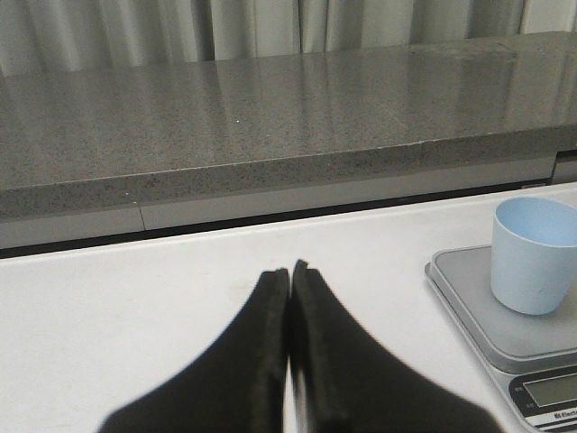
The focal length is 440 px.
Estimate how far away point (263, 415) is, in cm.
6.0
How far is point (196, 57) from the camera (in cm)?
108.7
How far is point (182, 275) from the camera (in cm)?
51.3
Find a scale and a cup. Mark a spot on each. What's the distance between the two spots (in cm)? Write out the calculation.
Scale: pixel (527, 352), depth ≈ 35.8 cm
Cup: pixel (534, 248), depth ≈ 34.6 cm
Difference in the image plane ≈ 8.5 cm
Depth difference = 35.8 - 34.6 = 1.2 cm
Distance = √(difference in the image plane² + depth difference²) = √(8.5² + 1.2²) = 8.6 cm
